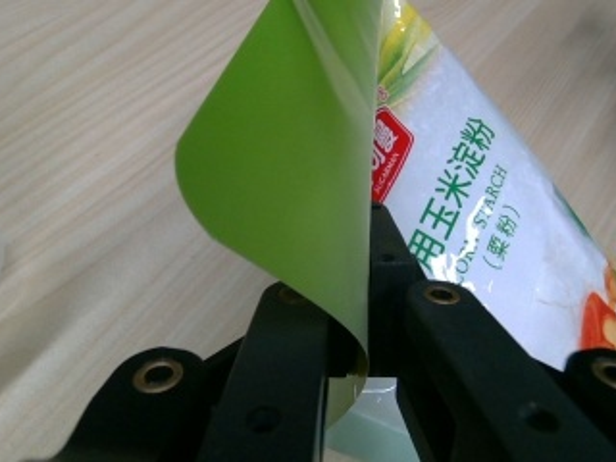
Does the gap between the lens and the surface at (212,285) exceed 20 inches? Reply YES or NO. NO
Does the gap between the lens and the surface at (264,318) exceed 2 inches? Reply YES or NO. YES
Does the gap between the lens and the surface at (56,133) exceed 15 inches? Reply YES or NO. NO
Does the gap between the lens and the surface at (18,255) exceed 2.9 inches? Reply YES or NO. YES
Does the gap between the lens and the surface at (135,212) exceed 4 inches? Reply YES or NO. YES
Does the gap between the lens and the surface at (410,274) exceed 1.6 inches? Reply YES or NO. YES
